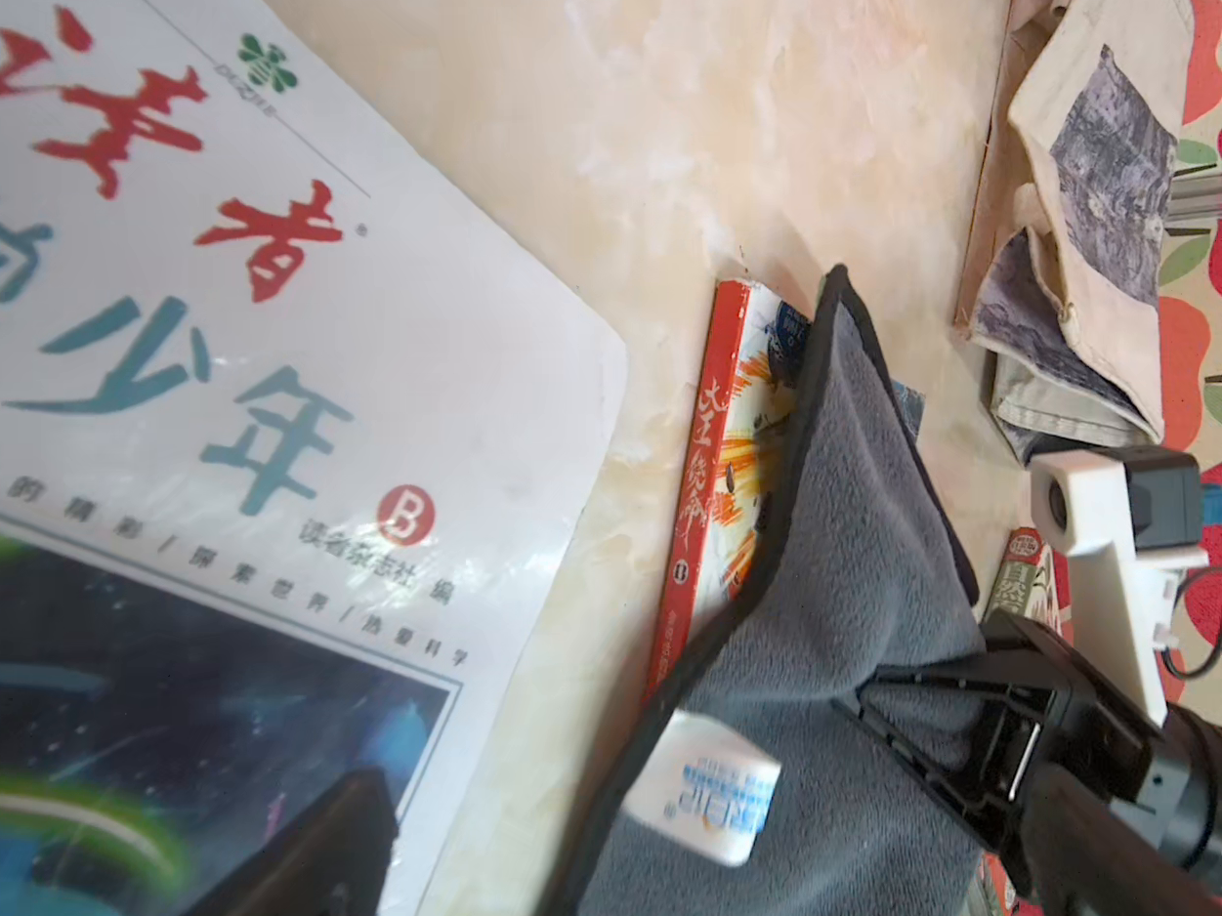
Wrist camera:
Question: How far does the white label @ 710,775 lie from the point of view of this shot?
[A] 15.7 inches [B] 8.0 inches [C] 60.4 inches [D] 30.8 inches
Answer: [B]

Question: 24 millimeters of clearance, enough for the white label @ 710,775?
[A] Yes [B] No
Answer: [B]

